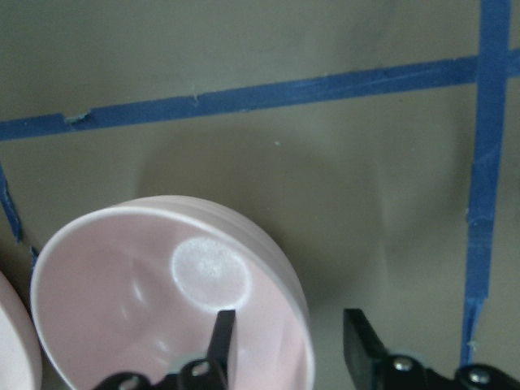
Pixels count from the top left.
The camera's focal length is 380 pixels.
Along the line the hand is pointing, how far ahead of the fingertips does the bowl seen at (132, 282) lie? 3.3 centimeters
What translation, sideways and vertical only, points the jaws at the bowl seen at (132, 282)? left 7.8 centimeters / up 1.0 centimeters
